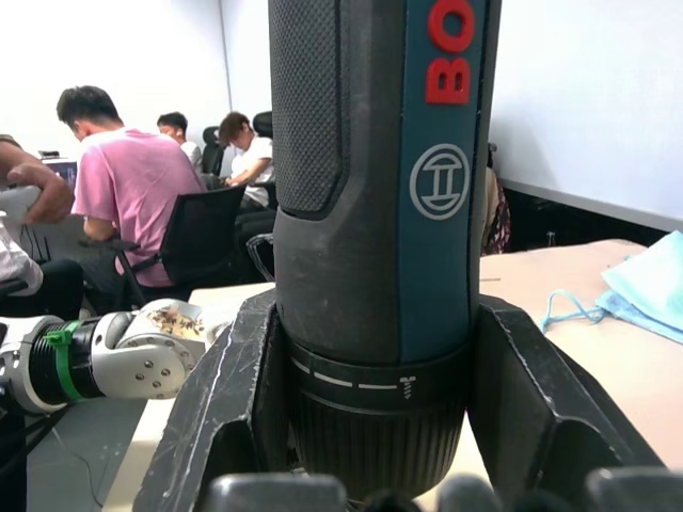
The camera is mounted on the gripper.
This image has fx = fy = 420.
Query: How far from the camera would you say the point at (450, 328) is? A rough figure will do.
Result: 7 centimeters
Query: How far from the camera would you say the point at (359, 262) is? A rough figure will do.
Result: 6 centimeters
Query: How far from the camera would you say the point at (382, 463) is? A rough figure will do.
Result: 8 centimeters
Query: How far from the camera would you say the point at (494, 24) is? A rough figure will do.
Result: 6 centimeters
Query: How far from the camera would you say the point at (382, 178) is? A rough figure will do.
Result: 6 centimeters
